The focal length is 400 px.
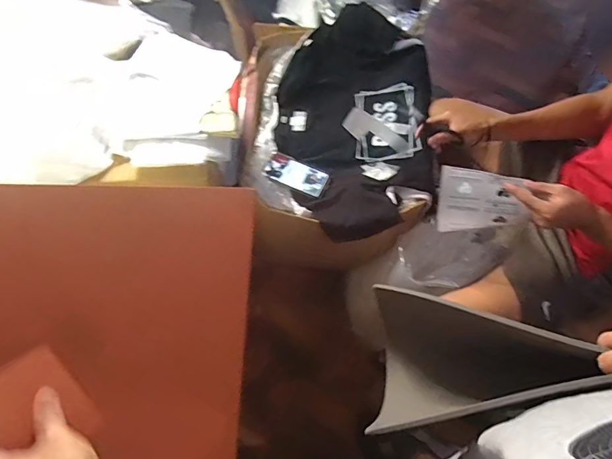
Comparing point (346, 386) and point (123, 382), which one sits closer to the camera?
point (123, 382)

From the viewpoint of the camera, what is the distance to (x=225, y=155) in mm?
879

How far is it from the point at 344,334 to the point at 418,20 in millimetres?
1040

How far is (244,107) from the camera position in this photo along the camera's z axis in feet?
3.73

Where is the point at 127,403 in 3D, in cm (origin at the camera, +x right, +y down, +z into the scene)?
(-18.7, 18.2, 41.3)

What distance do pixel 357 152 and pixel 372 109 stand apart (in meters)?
0.17

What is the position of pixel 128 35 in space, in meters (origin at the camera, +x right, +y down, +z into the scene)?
(-0.505, -0.554, 1.127)

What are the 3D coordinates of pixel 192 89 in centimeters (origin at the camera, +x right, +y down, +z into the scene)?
(-26.6, -32.8, 92.4)

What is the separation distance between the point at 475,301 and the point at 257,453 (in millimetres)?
766

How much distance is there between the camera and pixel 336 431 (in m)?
1.22

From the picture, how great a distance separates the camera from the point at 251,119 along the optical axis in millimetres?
1129

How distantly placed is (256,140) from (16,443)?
2.936ft

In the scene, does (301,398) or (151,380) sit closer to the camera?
(151,380)

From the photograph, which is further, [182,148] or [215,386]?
[182,148]

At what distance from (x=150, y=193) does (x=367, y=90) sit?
0.83m

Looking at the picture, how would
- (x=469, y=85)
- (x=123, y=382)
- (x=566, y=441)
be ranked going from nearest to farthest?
(x=566, y=441), (x=123, y=382), (x=469, y=85)

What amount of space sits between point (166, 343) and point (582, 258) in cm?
81.4

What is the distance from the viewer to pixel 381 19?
3.951 feet

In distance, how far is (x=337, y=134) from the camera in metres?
1.10

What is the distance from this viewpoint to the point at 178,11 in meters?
1.25

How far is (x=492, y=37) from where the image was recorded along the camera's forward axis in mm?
2223

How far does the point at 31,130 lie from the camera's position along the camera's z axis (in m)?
0.83

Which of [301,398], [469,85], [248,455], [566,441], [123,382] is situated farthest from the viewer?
[469,85]
